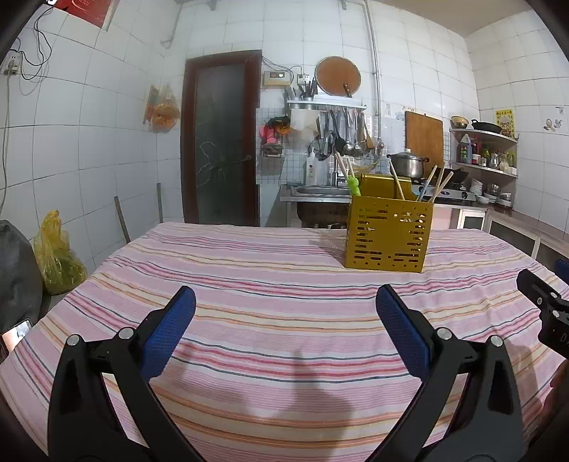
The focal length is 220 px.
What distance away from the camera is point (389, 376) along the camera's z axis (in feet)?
0.504

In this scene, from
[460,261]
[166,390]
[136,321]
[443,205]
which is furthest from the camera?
[443,205]

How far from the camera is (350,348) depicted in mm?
198

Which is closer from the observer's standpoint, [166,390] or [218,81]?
[166,390]

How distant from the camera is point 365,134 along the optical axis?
1.488 m

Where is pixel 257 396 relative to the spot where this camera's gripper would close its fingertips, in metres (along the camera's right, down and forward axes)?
(-0.022, 0.109, 0.013)

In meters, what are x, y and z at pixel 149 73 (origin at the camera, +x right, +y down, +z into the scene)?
(-1.100, -1.249, 1.211)

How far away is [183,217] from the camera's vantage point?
1.761m

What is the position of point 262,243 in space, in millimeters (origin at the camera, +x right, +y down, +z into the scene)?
(-48, 37, 471)

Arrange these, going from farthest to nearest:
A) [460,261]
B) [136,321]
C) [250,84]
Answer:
[250,84] → [460,261] → [136,321]

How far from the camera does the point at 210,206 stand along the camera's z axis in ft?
5.746

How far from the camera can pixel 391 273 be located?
1.135 feet

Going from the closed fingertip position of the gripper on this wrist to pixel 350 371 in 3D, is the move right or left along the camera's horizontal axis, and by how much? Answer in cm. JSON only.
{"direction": "right", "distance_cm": 6.2}

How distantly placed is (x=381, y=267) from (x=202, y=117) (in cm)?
172.5

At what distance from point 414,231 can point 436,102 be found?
199.0 cm

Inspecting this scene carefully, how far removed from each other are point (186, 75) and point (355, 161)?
62.56 inches

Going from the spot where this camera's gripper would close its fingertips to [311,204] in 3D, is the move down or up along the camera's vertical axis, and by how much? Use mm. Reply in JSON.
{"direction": "up", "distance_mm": 158}

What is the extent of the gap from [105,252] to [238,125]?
1.324m

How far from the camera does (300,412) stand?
12.8 centimetres

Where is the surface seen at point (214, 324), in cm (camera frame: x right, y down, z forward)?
(-8.1, 11.4, 22.9)

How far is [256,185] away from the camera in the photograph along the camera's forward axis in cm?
168.0

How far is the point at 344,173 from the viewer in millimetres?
392

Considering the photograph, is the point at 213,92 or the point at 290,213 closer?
the point at 290,213

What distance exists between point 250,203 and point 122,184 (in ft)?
3.289

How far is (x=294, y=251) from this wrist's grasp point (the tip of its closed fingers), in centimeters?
30.4

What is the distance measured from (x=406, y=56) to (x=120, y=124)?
7.878ft
